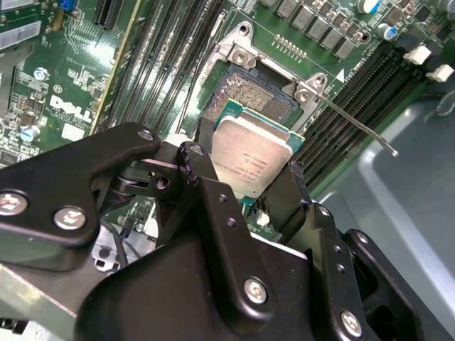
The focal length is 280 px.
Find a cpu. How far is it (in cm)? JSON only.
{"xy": [250, 154], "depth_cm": 14.6}
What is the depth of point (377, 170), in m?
0.193
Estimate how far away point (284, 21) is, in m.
0.154
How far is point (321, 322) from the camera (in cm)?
6.8
